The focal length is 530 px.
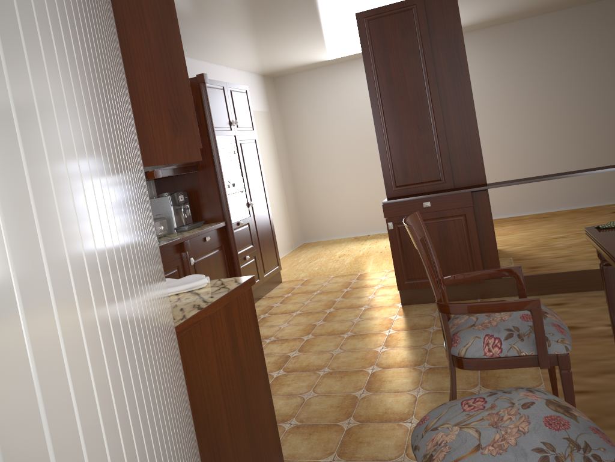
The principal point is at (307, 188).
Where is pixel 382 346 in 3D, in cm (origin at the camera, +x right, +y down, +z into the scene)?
(46, 96, 323)

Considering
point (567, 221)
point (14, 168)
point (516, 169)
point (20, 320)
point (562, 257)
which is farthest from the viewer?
point (516, 169)

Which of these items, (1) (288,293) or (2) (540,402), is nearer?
(2) (540,402)

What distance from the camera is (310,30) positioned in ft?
17.2

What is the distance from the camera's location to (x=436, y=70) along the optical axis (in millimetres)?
3835

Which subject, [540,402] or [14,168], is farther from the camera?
[540,402]

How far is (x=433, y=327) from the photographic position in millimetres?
3391

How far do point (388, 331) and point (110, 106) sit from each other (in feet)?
9.87

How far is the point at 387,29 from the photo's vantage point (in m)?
3.89

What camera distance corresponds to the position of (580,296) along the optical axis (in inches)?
138

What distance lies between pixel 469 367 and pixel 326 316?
2.47 metres

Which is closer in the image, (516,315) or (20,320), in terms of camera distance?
(20,320)

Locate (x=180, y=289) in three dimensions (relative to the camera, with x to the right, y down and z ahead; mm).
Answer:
(-441, 348, 1842)

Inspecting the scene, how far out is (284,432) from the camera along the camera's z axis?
2402 mm

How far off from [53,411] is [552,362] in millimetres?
1623

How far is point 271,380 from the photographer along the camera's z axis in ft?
9.89

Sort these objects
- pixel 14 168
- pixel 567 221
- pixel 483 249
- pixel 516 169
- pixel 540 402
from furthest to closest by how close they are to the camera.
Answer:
pixel 516 169 → pixel 567 221 → pixel 483 249 → pixel 540 402 → pixel 14 168

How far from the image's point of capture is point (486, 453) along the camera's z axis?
102 cm

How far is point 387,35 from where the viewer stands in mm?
3894

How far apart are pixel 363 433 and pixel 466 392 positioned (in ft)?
1.80

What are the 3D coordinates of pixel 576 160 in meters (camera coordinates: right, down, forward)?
(3.37, -0.35, 6.65)

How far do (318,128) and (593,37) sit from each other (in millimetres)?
3653

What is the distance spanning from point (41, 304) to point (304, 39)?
559 cm
